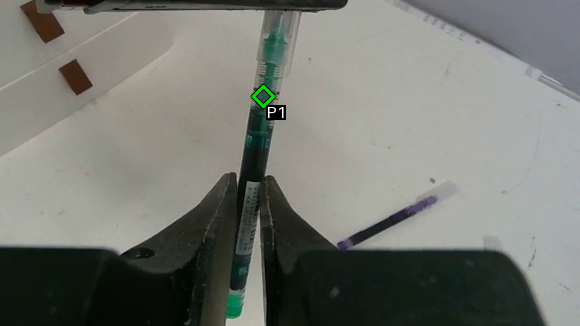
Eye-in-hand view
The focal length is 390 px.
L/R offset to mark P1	0.6 cm to the right
